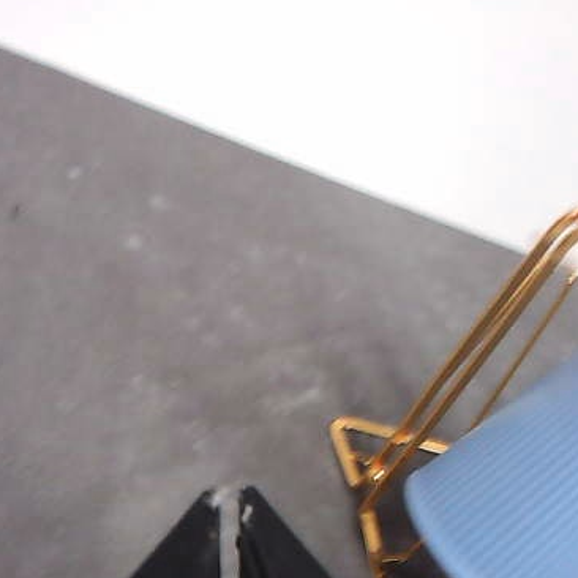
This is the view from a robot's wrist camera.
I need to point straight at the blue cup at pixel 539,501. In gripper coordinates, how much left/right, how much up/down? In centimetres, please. 11.6 centimetres to the right, 8.1 centimetres down
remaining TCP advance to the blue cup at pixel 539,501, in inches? about 5.1 inches
